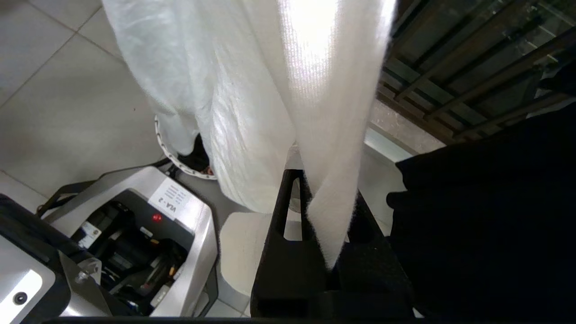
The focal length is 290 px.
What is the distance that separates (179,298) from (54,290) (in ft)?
2.247

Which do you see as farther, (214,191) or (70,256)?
(214,191)

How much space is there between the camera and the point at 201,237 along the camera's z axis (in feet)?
3.203

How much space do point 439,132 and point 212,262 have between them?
91.2 centimetres

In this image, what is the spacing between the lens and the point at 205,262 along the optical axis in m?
0.980

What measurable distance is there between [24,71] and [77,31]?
24.8cm

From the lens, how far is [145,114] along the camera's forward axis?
3.764ft

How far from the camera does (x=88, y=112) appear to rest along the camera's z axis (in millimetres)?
1111

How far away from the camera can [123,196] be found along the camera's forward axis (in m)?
0.943

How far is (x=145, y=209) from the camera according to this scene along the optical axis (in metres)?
0.939

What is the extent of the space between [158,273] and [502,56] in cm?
115.8

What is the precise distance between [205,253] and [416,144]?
0.825 meters

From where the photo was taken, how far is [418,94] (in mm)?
974

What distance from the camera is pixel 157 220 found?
937mm

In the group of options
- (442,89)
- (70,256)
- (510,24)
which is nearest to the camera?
(70,256)

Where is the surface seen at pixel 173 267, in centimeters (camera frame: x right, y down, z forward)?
(-38.1, 34.1, 95.4)

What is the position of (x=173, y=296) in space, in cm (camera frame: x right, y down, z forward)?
(-36.1, 42.0, 90.9)

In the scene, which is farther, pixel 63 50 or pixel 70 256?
pixel 63 50

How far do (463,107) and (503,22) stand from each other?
316 millimetres

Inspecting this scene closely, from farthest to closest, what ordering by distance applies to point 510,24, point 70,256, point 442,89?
point 442,89 → point 510,24 → point 70,256

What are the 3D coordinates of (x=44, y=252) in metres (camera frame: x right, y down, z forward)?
(-0.266, 0.096, 0.313)

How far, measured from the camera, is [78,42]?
1162 millimetres

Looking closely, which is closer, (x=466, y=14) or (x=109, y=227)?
(x=466, y=14)
